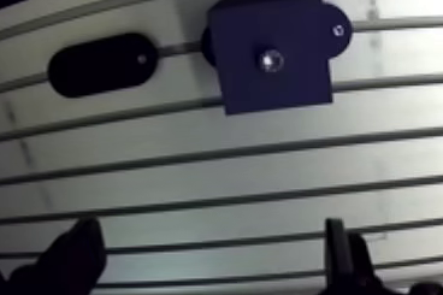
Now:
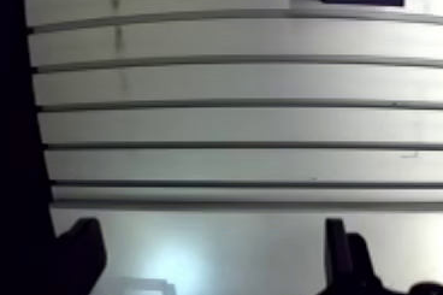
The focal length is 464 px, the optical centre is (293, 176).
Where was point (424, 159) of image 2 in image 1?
[396, 239]
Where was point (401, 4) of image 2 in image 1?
[328, 98]
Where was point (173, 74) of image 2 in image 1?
[92, 183]
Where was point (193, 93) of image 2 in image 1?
[117, 201]
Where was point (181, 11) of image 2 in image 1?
[80, 116]
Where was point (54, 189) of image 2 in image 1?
hidden
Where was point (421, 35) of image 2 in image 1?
[374, 104]
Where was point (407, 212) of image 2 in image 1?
hidden
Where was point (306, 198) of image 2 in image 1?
[264, 290]
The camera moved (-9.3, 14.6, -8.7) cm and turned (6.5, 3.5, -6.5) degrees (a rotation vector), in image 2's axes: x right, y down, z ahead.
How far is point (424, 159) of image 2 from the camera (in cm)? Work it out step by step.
Same point in image 1: (396, 239)
Lens distortion: small
With the camera's turn undone = (396, 239) rotated by (-6.5, -3.5, 6.5) degrees = (358, 302)
Disparity in y = 302 - 159 = 143 px
Pixels from centre = 302 - 176 = 126 px
Depth = (focal length * move down - pixels from centre * move ahead) / disparity = (464 * 14.6 - 126 * (-8.7)) / 143 = (6774.4 - (-1096.2)) / 143 = 7870.6 / 143 = 55.0 cm
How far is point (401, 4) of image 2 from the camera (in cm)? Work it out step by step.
Same point in image 1: (328, 98)
Lens distortion: too large to triangulate
Depth ~ 40.5 cm
